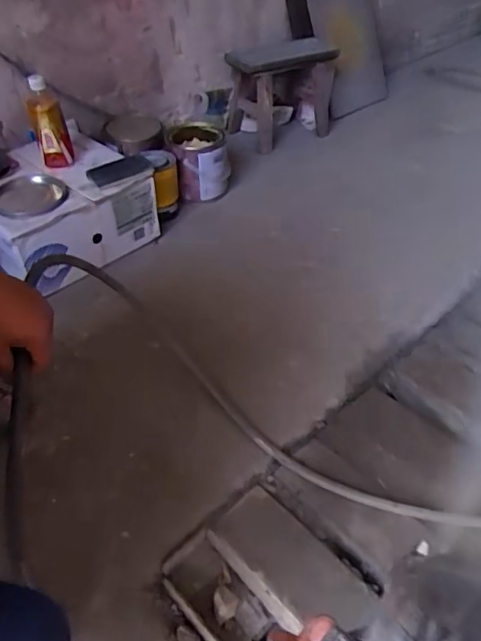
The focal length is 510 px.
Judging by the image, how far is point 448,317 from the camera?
1.085m

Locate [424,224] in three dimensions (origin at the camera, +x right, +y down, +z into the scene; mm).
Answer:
(466, -245, 1283)

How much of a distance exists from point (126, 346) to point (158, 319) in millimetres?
87

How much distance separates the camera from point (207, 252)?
3.945 feet

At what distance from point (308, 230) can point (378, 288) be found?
0.253m

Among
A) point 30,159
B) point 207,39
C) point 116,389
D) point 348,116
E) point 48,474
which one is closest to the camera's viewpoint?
point 48,474

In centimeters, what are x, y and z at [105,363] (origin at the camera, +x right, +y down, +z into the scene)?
(-25.6, 8.1, 95.8)

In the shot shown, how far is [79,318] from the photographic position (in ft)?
3.641

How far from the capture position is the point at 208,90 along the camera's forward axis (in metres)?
1.524

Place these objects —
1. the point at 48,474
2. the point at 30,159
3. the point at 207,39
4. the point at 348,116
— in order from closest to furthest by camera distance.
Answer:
the point at 48,474, the point at 30,159, the point at 207,39, the point at 348,116

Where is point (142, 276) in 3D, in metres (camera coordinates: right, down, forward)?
(-0.217, -0.097, 1.125)

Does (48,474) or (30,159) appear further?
(30,159)

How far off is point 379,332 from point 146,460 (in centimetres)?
51.1

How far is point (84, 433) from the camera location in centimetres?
84.2

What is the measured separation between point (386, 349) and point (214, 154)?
25.34 inches

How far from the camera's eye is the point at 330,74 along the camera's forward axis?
1567 mm

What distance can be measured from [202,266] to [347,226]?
0.395 m

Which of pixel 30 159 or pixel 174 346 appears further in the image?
pixel 30 159

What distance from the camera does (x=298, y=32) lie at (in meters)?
1.599

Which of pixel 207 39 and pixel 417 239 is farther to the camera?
pixel 207 39

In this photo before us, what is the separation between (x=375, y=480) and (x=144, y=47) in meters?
1.178

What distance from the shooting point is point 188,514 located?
0.741 metres

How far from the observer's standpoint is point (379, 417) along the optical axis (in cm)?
87.2
